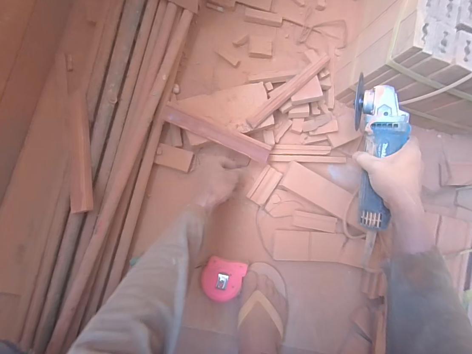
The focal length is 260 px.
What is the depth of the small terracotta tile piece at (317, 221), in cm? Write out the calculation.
Endpoints: (292, 217), (336, 225)
True size ≈ 10.3 cm
Apparent size = sqrt((336 - 292)^2 + (225 - 217)^2) = 45 px
Distance from the camera = focal length * true size / apparent size = 260 * 10.3 / 45 = 59.5 cm
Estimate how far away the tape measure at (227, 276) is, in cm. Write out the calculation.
Endpoints: (227, 259), (216, 301)
True size ≈ 9.2 cm
Apparent size = sqrt((227 - 216)^2 + (301 - 259)^2) = 43 px
Distance from the camera = focal length * true size / apparent size = 260 * 9.2 / 43 = 55.6 cm
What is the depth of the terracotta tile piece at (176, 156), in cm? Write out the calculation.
Endpoints: (156, 153), (192, 163)
True size ≈ 8.1 cm
Apparent size = sqrt((192 - 156)^2 + (163 - 153)^2) = 37 px
Distance from the camera = focal length * true size / apparent size = 260 * 8.1 / 37 = 56.9 cm
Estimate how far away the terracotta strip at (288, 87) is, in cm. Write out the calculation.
Endpoints: (248, 125), (327, 56)
True size ≈ 22.4 cm
Apparent size = sqrt((327 - 248)^2 + (125 - 56)^2) = 105 px
Distance from the camera = focal length * true size / apparent size = 260 * 22.4 / 105 = 55.5 cm
